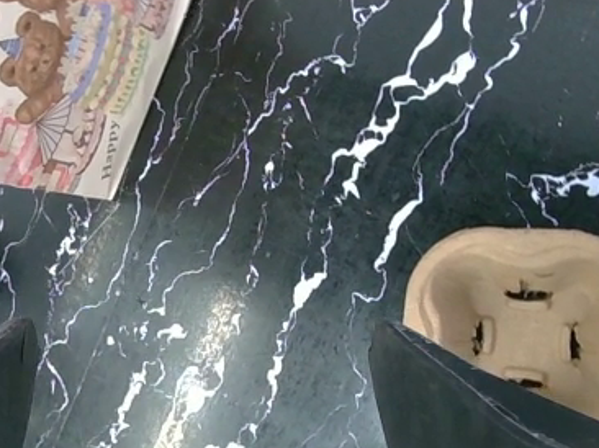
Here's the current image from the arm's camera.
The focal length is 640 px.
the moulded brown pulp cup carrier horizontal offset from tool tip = Right 17.4 cm.
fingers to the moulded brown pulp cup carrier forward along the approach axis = 10.0 cm.
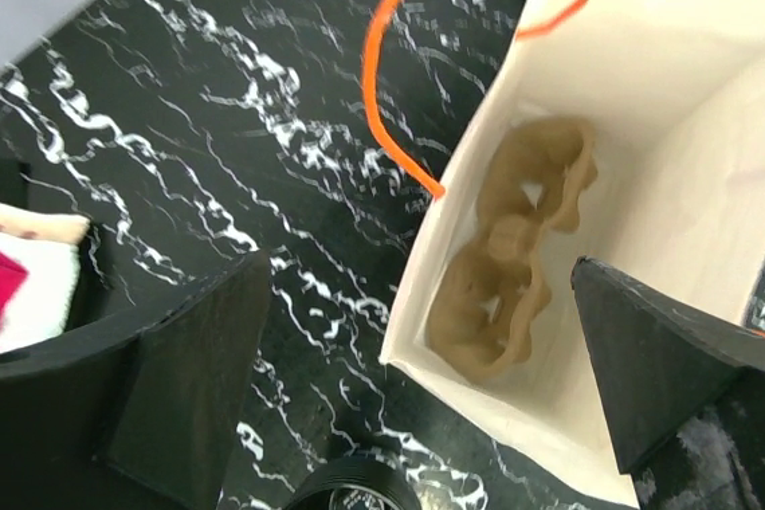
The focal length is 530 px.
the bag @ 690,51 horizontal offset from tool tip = Right 13.8 cm.
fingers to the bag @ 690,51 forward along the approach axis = 15.7 cm.
